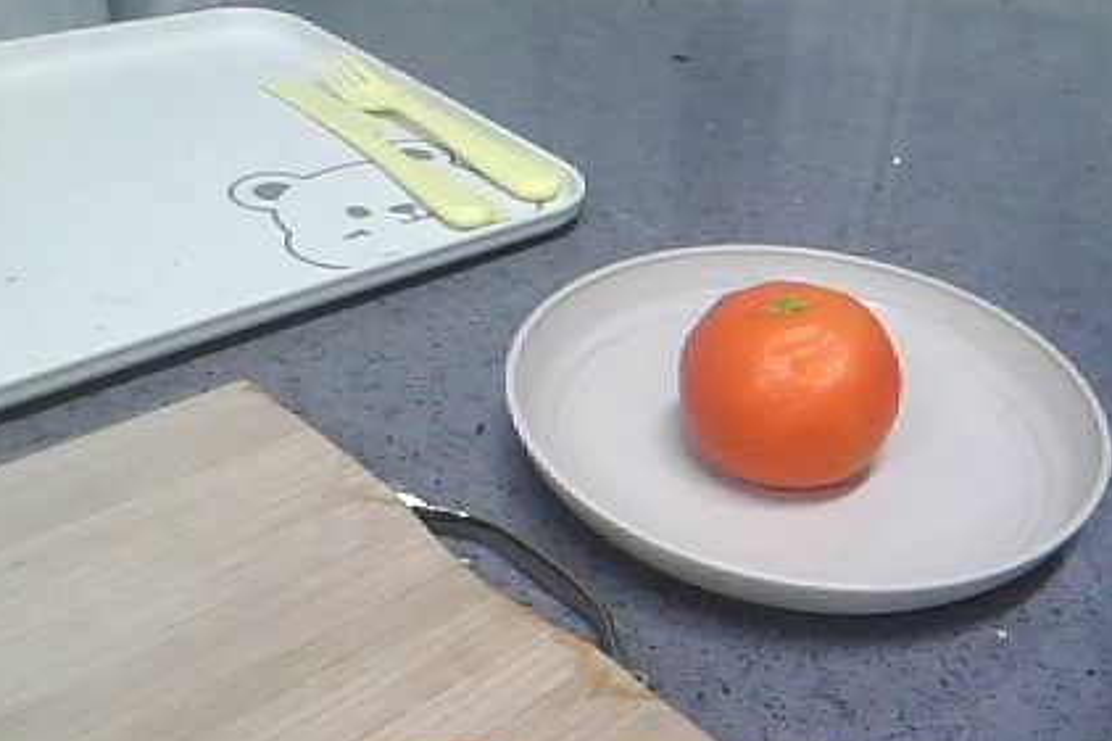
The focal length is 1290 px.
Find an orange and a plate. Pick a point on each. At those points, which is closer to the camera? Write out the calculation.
Orange: pixel (791, 383), depth ≈ 38.8 cm
Plate: pixel (1007, 475), depth ≈ 43.8 cm
Depths: 38.8 < 43.8
Closer to the camera: orange
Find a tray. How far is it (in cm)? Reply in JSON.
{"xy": [88, 209], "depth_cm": 50.6}
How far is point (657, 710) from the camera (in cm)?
31.7
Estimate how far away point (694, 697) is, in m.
0.346
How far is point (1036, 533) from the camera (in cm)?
40.3
